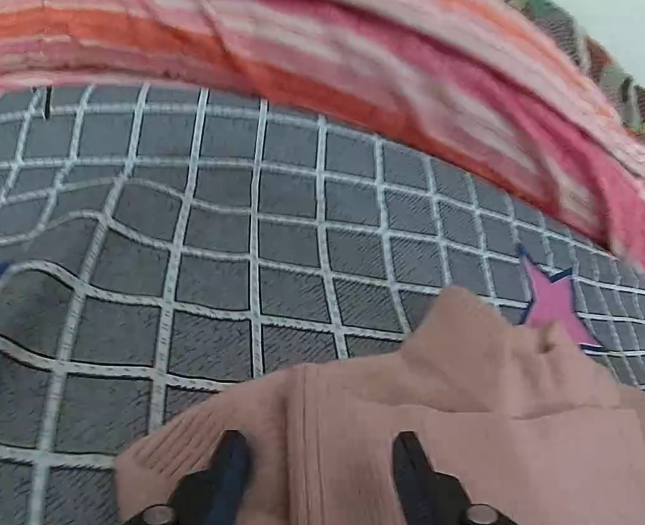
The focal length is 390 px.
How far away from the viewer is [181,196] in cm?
22.0

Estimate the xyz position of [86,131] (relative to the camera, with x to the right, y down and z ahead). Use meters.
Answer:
(-0.155, -0.096, 0.217)

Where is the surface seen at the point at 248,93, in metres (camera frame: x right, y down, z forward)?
(-0.063, -0.153, 0.319)

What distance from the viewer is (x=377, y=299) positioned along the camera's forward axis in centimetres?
22.1

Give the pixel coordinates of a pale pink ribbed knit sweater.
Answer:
(516,472)

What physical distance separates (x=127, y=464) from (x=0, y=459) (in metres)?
0.050

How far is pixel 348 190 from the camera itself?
0.851 ft

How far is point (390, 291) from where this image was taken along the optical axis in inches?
9.06

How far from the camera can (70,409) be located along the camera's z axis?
112 mm

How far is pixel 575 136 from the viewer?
325 millimetres

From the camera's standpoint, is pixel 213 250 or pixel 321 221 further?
pixel 321 221

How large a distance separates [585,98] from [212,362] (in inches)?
17.36

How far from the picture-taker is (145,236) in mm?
187

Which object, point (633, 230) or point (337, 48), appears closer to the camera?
point (337, 48)

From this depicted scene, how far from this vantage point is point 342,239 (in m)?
0.244

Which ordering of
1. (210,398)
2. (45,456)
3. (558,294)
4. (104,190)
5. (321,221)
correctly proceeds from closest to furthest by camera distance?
1. (45,456)
2. (210,398)
3. (104,190)
4. (321,221)
5. (558,294)

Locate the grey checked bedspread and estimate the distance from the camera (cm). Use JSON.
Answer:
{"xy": [232, 256], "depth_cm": 20.4}

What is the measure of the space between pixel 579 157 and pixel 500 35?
147 mm
